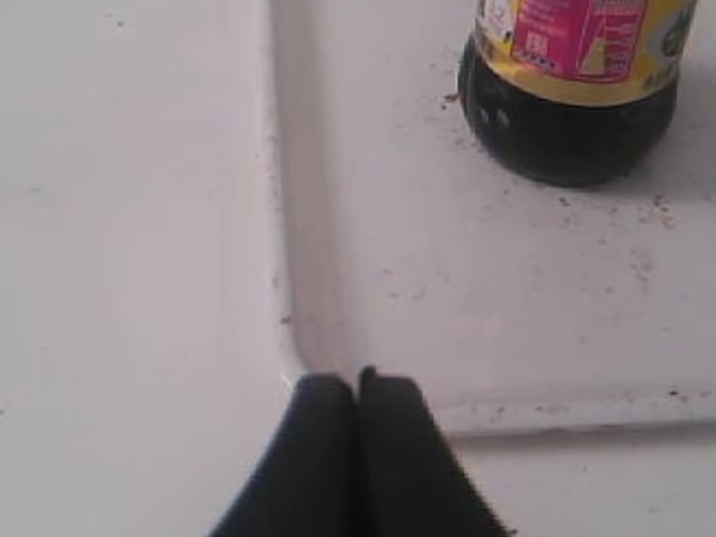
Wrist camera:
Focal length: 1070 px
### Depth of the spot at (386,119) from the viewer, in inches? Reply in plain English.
The spot at (386,119) is at a depth of 13.7 inches.

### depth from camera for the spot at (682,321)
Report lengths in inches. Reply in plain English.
Along the camera's viewing axis, the spot at (682,321) is 11.8 inches out.

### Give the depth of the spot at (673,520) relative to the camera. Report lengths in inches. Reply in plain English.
Measured from the camera, the spot at (673,520) is 10.3 inches away.

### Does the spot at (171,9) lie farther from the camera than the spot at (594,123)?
yes

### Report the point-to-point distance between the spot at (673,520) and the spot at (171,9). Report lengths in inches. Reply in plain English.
Between the spot at (673,520) and the spot at (171,9), the distance is 9.6 inches.

